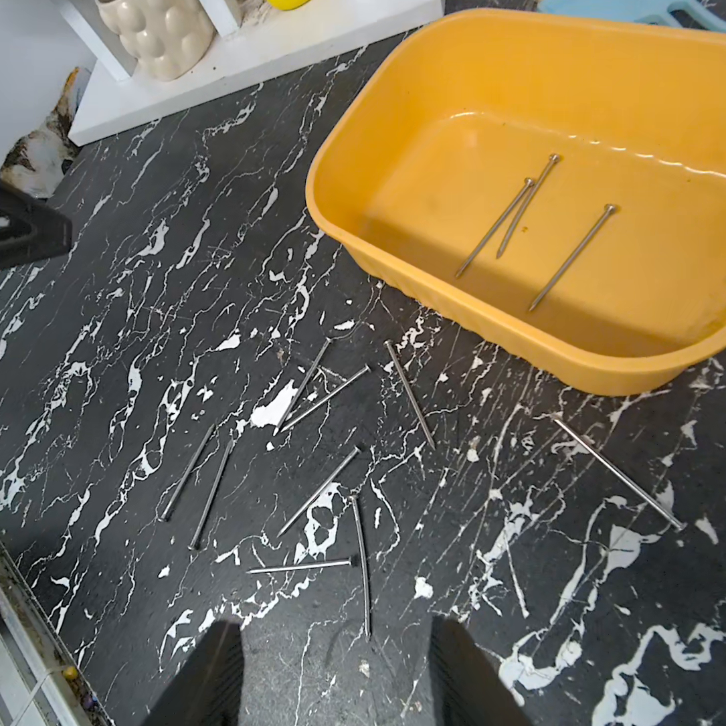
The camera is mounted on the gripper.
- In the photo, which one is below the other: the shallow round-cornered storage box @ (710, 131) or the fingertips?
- The fingertips
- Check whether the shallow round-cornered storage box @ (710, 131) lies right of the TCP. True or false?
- True
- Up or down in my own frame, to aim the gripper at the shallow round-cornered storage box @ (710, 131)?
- Up
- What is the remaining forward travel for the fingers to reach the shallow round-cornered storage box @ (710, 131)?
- 208 millimetres
